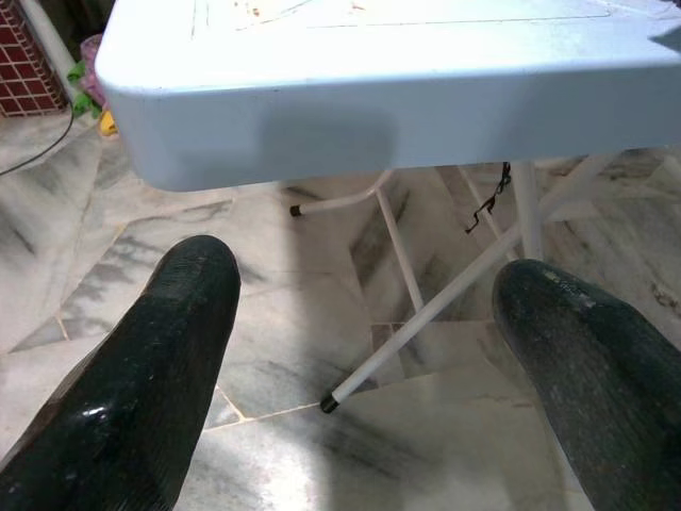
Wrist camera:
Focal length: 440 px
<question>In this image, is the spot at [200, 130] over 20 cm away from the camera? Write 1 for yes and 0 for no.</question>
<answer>0</answer>
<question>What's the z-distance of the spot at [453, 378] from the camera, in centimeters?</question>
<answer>80.1 cm.</answer>
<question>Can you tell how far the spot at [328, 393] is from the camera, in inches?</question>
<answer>30.4 in.</answer>
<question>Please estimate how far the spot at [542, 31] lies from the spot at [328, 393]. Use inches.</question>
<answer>27.9 in.</answer>
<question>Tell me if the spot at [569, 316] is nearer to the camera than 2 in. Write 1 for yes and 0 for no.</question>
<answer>0</answer>
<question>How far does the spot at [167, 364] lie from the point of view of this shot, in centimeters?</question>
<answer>6.2 cm.</answer>
